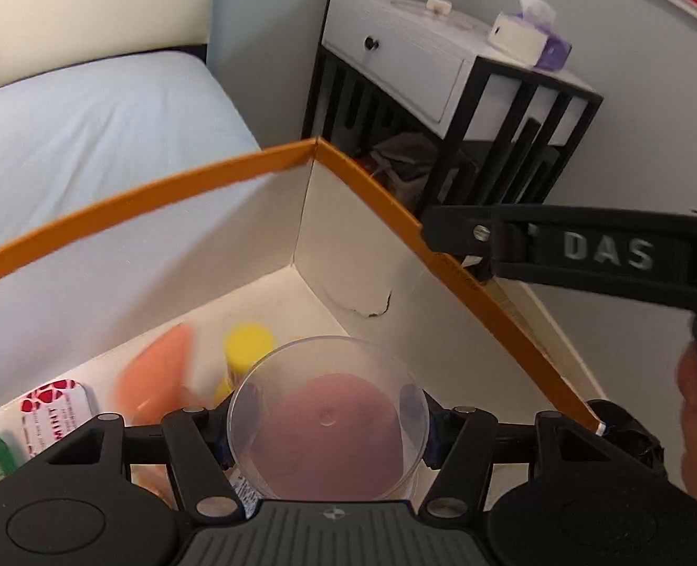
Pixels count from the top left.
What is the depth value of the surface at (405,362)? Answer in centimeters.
From the lens, the surface at (405,362) is about 24.1 cm away.
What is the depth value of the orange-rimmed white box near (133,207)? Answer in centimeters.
From the lens, the orange-rimmed white box near (133,207) is about 16.3 cm away.
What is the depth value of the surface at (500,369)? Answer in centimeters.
From the lens, the surface at (500,369) is about 18.4 cm away.
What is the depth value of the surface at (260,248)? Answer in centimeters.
From the lens, the surface at (260,248) is about 25.7 cm away.
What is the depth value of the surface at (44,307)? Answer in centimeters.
From the lens, the surface at (44,307) is about 15.8 cm away.
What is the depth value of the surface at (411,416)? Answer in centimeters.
From the lens, the surface at (411,416) is about 11.1 cm away.
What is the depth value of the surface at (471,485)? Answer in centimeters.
In camera coordinates, the surface at (471,485) has a depth of 6.5 cm.
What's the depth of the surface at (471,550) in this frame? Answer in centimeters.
The distance between the camera and the surface at (471,550) comes out to 4.8 cm.
